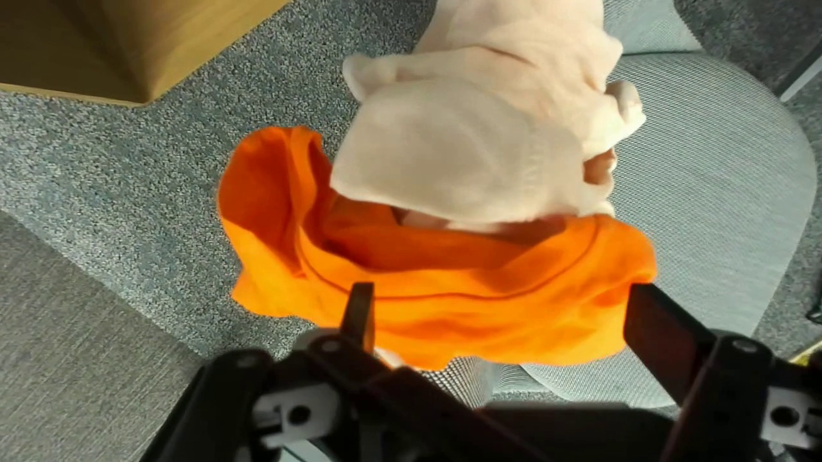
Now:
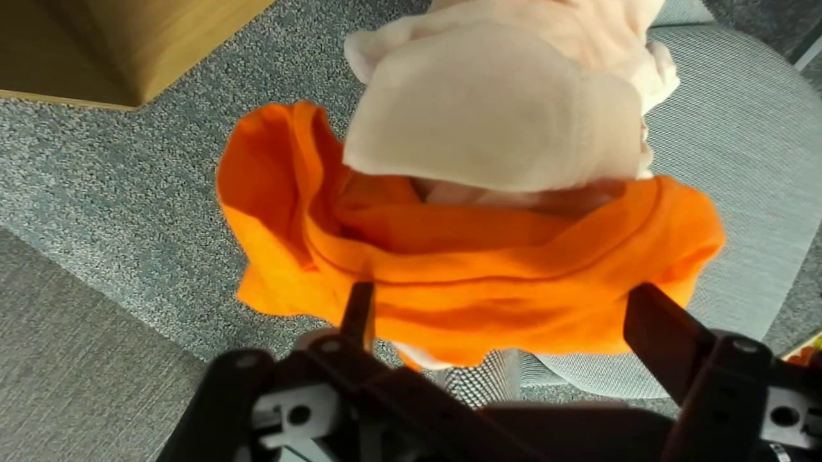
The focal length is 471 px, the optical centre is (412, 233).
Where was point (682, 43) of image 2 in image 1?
[669, 70]
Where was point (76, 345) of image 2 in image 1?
[74, 333]
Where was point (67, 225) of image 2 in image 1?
[70, 215]
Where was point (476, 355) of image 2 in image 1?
[441, 361]
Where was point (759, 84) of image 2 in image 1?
[741, 112]
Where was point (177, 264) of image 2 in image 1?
[176, 258]
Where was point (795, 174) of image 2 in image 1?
[773, 200]
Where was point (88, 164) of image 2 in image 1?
[94, 157]
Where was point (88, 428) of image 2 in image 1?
[82, 414]
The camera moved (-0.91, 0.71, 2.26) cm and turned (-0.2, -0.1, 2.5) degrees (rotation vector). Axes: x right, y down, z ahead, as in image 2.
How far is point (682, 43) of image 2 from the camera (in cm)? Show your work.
Same point in image 1: (669, 70)
Lens distortion: small
Without the rotation = (669, 70) rotated by (0.2, 0.1, -2.5) degrees = (663, 57)
Disparity in x = 663 - 682 = -19 px
Pixels from centre = 663 - 412 = 251 px
Depth = (focal length * move right - pixels from centre * move ahead) / disparity = (471 * (-0.91) - 251 * 2.26) / (-19) = (-428.61 - 567.26) / (-19) = -995.87 / (-19) = 52.4 cm
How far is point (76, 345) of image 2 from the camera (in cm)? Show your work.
Same point in image 1: (74, 333)
Lens distortion: small
Without the rotation = (74, 333) rotated by (0.2, 0.1, -2.5) degrees = (80, 346)
Disparity in x = 80 - 76 = 4 px, too small to triangulate
Depth ~ 97.8 cm
